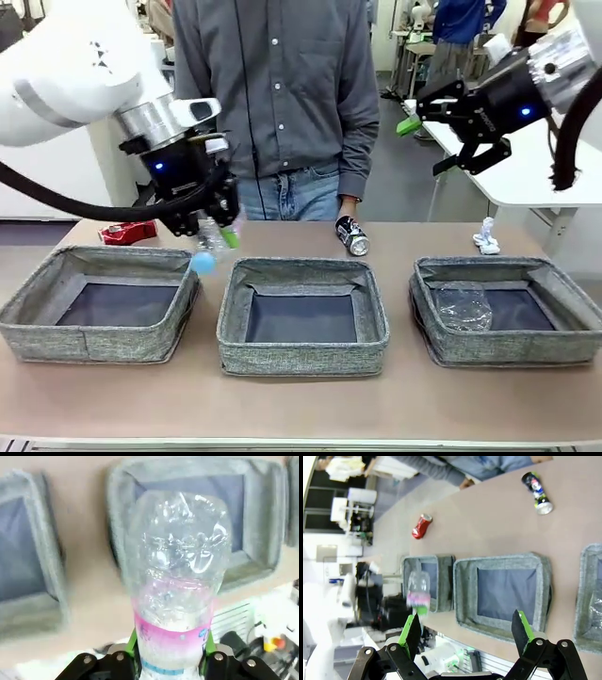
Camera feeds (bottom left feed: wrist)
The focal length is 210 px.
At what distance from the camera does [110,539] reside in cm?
31.8

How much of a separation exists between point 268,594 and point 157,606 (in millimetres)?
729

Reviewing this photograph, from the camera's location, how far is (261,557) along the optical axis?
14.80 inches

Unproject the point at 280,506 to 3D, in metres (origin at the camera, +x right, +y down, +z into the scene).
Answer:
(0.226, -0.111, 0.300)

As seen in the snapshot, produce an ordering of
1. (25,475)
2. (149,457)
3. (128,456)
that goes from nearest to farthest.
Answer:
1. (25,475)
2. (149,457)
3. (128,456)

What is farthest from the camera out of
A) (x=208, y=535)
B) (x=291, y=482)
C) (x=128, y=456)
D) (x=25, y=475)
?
(x=291, y=482)

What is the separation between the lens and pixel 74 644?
380 millimetres

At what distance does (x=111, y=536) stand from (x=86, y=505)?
61mm

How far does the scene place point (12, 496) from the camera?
9.42 inches

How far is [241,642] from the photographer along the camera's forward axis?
664mm

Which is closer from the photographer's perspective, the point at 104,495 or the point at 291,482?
the point at 104,495

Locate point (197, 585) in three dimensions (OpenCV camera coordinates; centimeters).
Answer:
(2.1, 0.8, 9.0)

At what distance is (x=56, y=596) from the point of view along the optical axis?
0.315 m

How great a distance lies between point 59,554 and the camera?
0.922 feet

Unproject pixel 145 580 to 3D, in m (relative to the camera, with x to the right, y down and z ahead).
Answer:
(-0.002, 0.006, 0.092)

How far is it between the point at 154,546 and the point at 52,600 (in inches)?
11.32

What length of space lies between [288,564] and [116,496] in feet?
1.560

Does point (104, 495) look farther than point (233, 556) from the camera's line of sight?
No

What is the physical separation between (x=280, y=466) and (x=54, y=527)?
36.9 cm

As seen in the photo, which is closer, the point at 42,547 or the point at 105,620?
the point at 42,547

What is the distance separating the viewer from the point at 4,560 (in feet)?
0.910

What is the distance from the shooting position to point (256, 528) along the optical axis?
0.365 m

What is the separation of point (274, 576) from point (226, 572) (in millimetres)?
183
